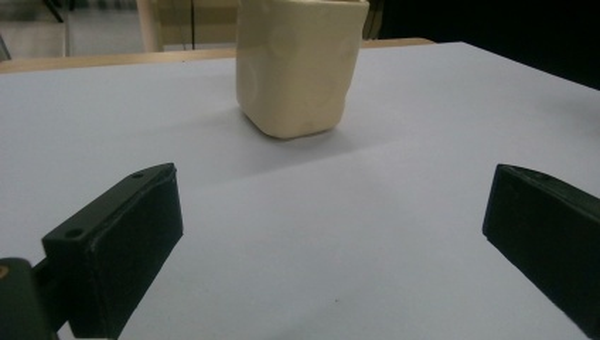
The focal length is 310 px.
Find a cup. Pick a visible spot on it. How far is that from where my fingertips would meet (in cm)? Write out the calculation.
Where the fingertips would meet: pixel (327, 175), depth ~ 11.2 cm
Cup: pixel (297, 67), depth ~ 22.3 cm
Ahead = object depth - fingertip depth = 22.3 - 11.2 = 11.1 cm
Right of the fingertips ~ -1.1 cm
Down from the fingertips ~ -7.7 cm
Straight-line distance = sqrt(ahead**2 + right**2 + down**2) = sqrt(11.1**2 + (-1.1)**2 + (-7.7)**2) = 13.6 cm
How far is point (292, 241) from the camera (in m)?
0.19
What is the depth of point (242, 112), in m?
0.30
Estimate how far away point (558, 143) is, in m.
0.34
